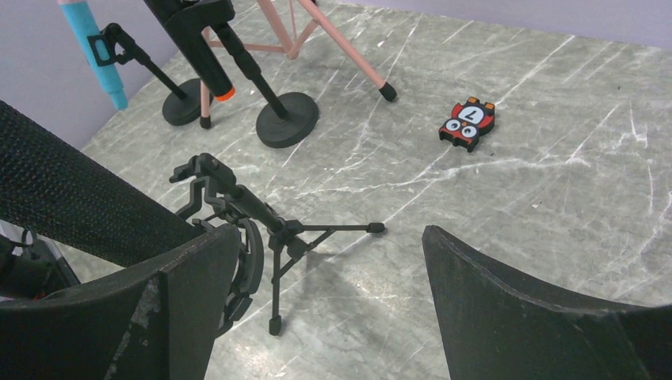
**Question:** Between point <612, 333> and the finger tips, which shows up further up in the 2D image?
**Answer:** the finger tips

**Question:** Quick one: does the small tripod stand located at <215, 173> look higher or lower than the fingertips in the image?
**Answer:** higher

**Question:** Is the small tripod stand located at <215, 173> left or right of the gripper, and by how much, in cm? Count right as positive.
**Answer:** -9.4

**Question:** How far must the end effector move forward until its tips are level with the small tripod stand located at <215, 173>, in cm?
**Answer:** 10.1

